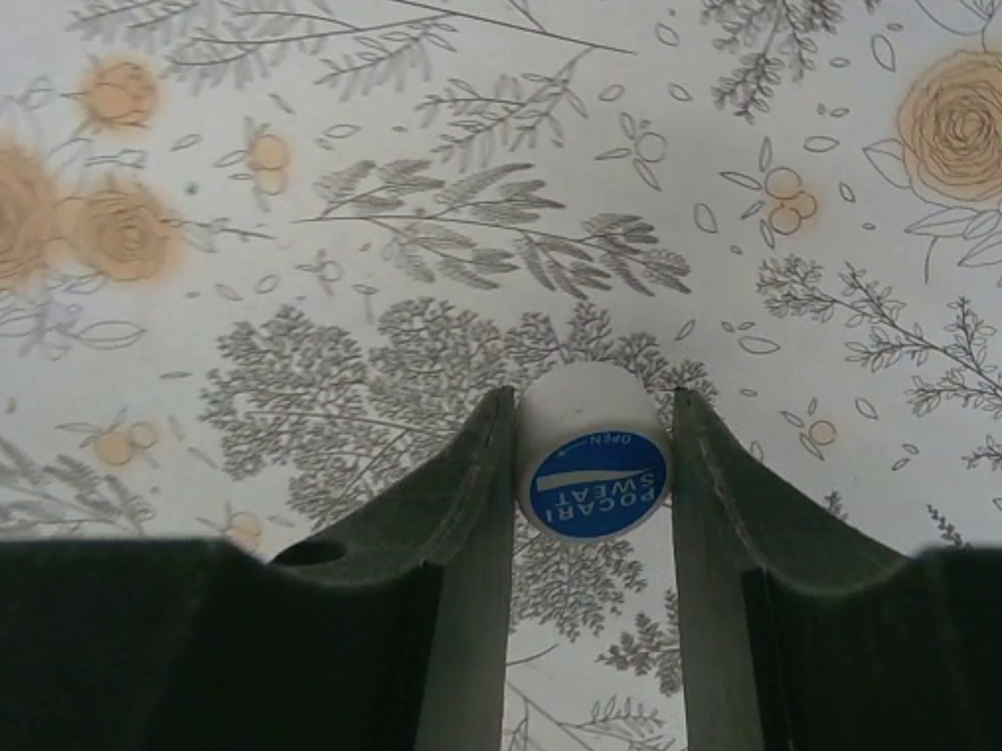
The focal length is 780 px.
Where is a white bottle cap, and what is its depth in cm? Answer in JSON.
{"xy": [591, 455], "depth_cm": 12.9}
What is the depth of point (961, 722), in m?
0.031
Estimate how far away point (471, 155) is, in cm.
21.2
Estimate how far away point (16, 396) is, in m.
0.236
